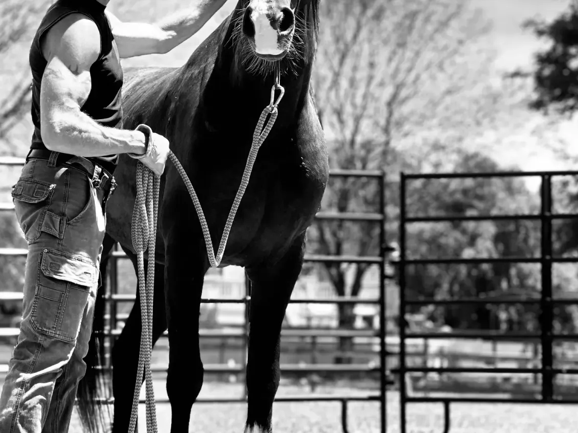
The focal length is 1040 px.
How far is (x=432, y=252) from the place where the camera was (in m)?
25.6

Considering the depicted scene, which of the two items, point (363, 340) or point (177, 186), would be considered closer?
point (177, 186)

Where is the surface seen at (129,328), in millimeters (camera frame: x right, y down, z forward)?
(-714, 499, 4649)

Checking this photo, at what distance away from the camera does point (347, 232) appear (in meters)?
25.0

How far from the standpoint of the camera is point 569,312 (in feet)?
102

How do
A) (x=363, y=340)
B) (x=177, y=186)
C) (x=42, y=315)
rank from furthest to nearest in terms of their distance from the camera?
1. (x=363, y=340)
2. (x=177, y=186)
3. (x=42, y=315)

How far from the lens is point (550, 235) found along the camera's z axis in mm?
7810

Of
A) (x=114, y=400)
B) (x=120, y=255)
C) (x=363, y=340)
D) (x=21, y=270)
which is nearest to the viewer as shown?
(x=114, y=400)

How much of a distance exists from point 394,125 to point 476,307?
42.1 ft

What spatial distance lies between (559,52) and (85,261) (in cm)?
1868

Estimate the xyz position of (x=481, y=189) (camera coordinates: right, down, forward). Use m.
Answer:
(4.54, -0.65, 24.82)

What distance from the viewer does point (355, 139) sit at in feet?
77.7

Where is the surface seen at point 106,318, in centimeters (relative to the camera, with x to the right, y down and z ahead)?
(-141, 79, 804)

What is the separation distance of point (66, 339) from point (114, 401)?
1.69m

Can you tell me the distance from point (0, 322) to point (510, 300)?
479 inches

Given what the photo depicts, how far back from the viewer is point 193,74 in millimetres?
4327

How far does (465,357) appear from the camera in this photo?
14056 mm

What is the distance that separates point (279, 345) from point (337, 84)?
19445 mm

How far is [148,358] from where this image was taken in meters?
3.25

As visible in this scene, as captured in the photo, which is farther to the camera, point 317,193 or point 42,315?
point 317,193

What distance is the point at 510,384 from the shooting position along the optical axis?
19122 millimetres

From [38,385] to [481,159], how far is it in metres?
21.4

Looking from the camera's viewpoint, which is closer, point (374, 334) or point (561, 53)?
point (374, 334)
